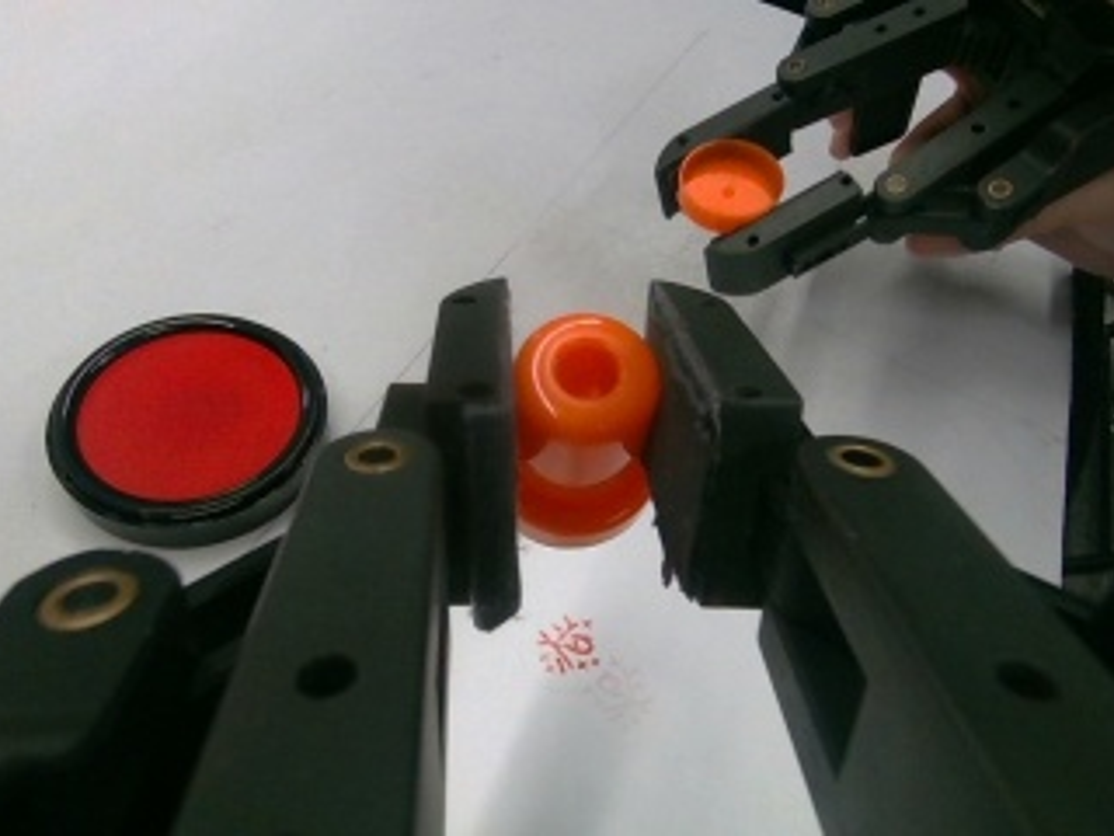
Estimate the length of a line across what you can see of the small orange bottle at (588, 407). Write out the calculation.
Actual size ≈ 3.2 cm
Edges: (588, 315), (588, 545)
Apparent size = 545 - 315 = 230 px
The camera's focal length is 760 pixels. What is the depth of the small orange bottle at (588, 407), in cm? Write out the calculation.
Depth = focal length × actual size / apparent size = 760 × 3.2 / 230 = 10.6 cm
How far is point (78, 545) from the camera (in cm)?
18.4
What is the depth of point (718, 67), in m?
0.38
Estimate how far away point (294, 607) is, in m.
0.06
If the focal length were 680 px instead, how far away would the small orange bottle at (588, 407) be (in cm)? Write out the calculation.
Depth = focal length × actual size / apparent size = 680 × 3.2 / 230 = 9.5 cm
